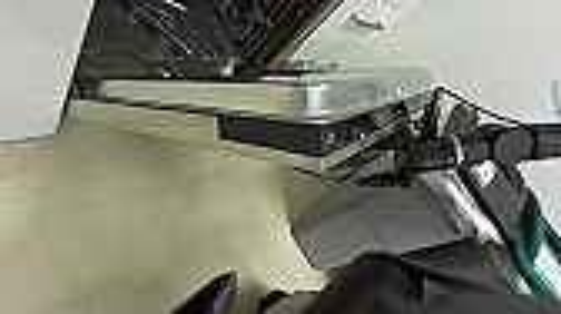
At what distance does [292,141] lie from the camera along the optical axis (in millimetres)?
359

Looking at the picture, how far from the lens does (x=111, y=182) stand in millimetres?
877

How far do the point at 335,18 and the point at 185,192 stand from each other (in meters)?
0.739

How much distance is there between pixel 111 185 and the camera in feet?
2.865

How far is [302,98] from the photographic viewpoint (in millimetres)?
337

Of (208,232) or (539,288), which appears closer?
(539,288)

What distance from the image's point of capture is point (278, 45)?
979mm

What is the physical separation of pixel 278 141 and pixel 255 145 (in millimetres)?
33

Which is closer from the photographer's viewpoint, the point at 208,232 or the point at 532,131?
the point at 532,131

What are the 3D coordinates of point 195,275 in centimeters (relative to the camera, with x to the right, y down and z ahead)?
(-25.3, 35.4, 90.2)

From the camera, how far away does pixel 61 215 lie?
2.520 feet

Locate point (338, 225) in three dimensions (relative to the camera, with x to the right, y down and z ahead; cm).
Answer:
(21.4, 25.1, 110.8)

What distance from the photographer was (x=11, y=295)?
66.2cm

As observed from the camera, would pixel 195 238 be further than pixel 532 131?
Yes

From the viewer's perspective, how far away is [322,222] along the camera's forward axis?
114.6 centimetres

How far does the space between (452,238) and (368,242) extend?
272mm

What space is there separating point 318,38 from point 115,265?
2.975 feet

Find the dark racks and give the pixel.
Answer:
(188, 38)
